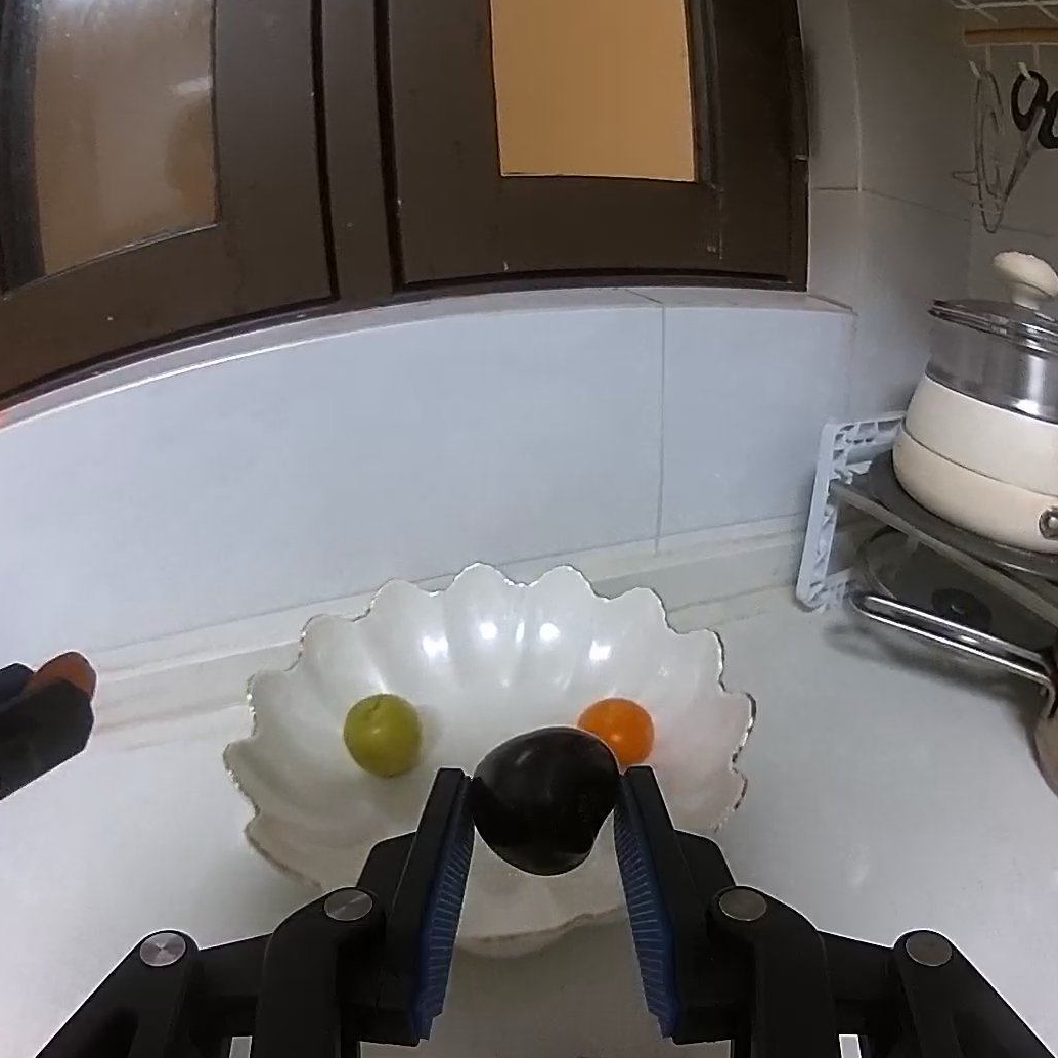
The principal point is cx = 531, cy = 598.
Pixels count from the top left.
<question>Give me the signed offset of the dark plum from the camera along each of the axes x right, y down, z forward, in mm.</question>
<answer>(1, 35, 109)</answer>
